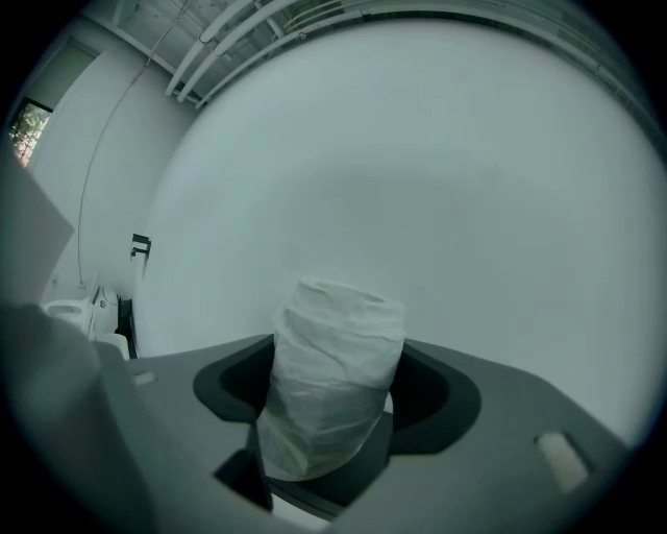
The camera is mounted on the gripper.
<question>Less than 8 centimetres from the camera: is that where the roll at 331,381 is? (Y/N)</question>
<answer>Y</answer>
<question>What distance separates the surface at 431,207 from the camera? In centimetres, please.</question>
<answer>12.3 centimetres</answer>
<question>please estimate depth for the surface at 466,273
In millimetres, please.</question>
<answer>108 millimetres</answer>
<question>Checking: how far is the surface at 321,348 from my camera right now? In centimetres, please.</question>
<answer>6.4 centimetres</answer>
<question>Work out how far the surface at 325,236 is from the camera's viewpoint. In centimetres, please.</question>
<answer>15.2 centimetres</answer>
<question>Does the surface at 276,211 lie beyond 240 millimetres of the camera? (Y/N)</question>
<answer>N</answer>
